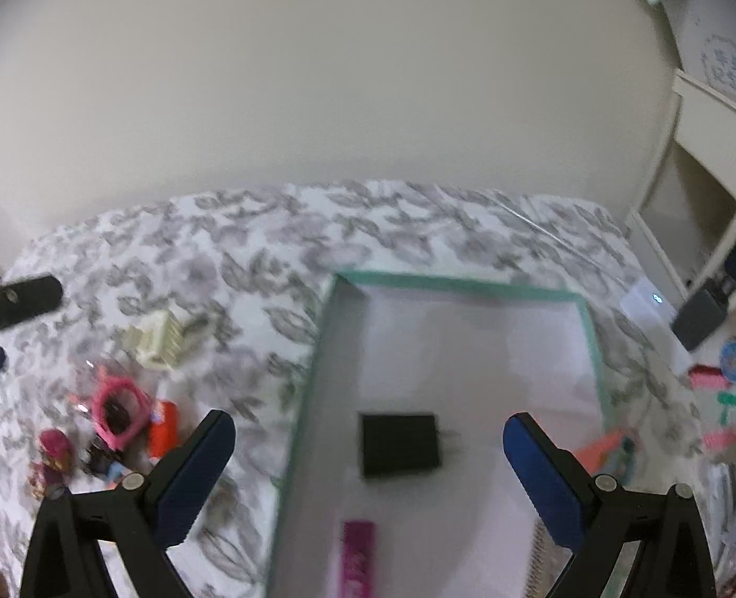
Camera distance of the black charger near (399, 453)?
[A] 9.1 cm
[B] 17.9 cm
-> B
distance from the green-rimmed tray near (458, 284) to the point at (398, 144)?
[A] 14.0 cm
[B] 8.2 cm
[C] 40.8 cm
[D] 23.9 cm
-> D
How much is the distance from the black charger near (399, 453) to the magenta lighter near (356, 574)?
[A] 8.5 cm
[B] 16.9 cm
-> A
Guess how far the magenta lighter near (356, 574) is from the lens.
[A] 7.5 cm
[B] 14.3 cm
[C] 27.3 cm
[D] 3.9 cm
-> B
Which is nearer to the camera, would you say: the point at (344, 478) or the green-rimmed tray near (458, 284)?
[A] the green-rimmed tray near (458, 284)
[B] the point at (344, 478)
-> B
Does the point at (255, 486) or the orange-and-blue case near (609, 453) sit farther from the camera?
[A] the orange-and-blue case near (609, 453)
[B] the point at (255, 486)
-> B
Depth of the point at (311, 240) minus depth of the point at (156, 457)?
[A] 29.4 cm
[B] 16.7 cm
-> B
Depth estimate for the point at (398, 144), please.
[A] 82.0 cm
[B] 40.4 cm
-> B
